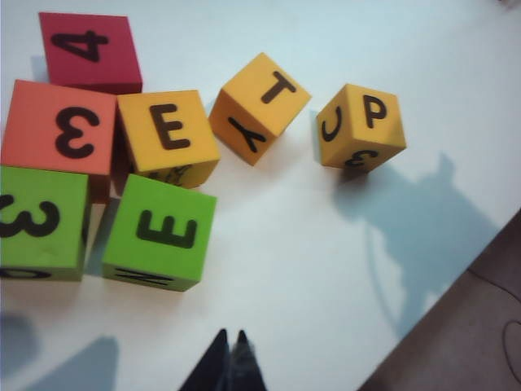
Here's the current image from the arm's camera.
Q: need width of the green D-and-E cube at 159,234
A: My estimate is 5.0 cm.
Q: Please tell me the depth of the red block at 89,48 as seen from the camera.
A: Roughly 22.0 cm.
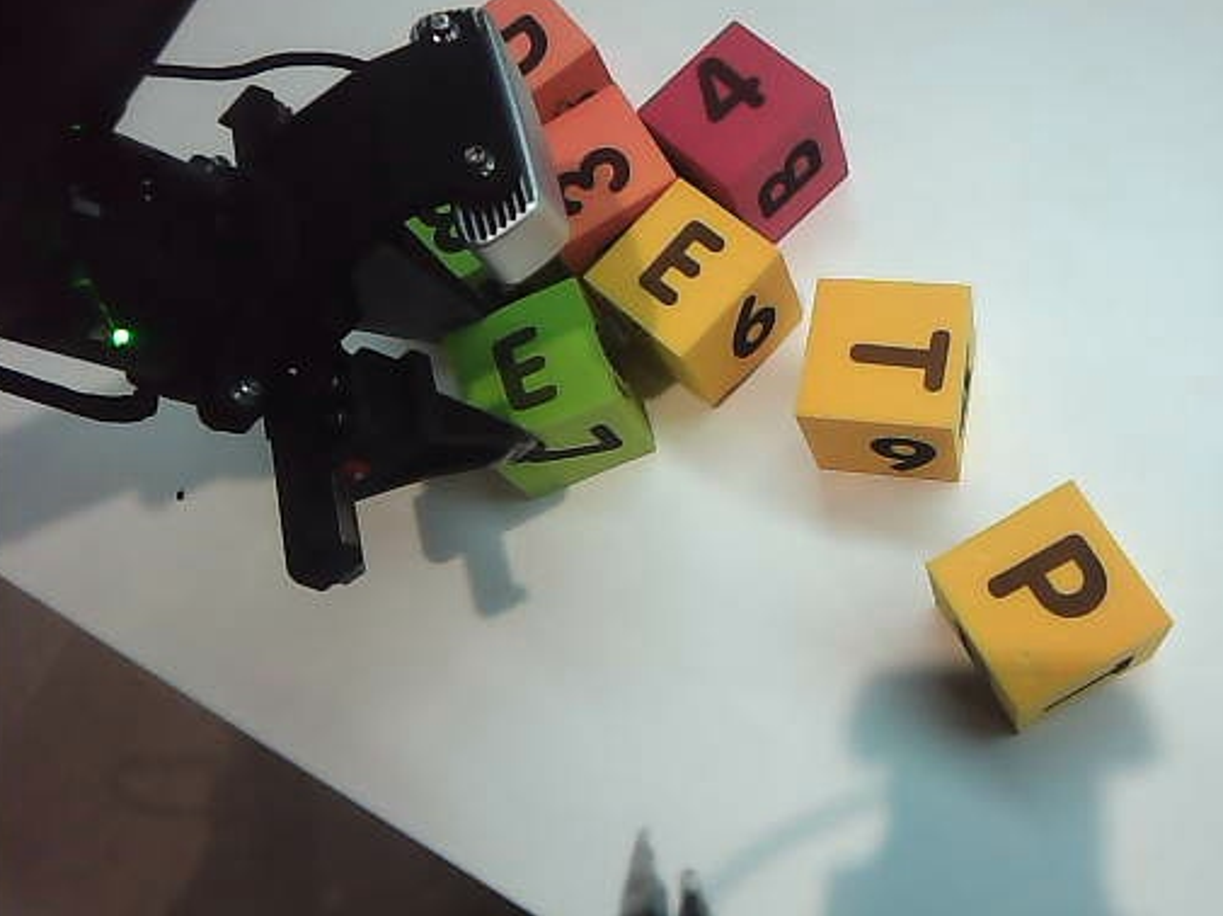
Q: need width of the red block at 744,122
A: My estimate is 6.8 cm.
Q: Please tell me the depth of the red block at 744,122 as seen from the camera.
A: Roughly 38.8 cm.
